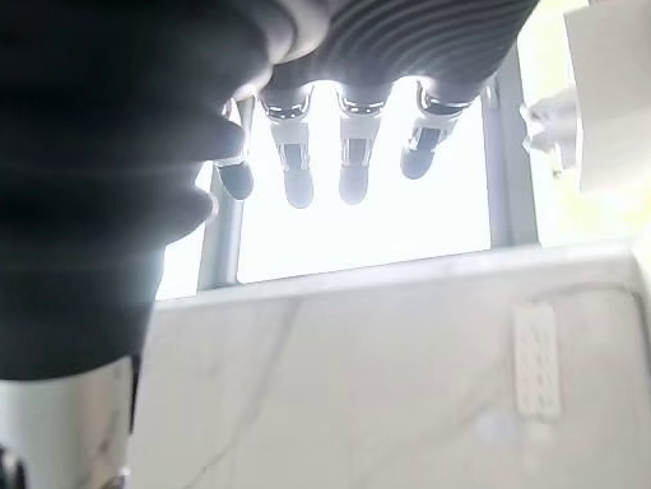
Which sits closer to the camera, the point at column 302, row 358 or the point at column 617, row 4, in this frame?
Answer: point at column 617, row 4
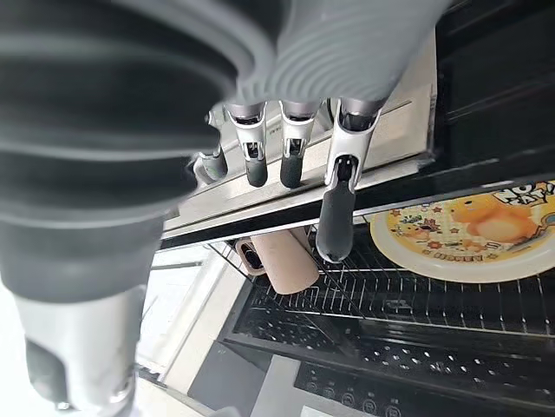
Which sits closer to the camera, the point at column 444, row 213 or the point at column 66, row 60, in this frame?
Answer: point at column 66, row 60
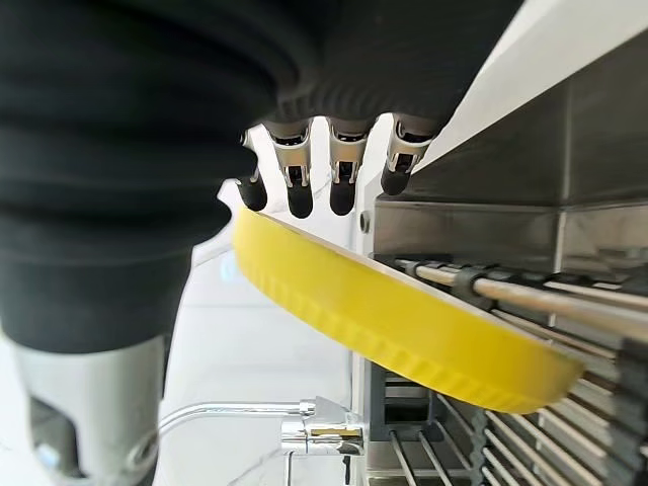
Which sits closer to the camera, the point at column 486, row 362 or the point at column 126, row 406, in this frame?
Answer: point at column 126, row 406
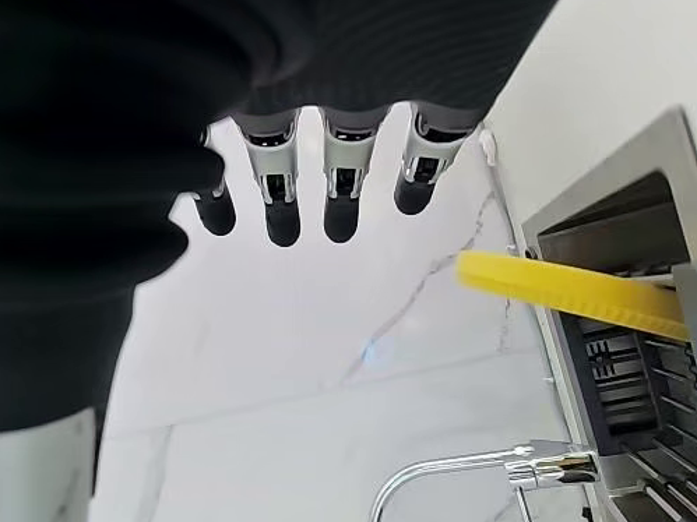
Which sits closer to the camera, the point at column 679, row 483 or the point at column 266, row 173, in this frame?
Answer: point at column 266, row 173
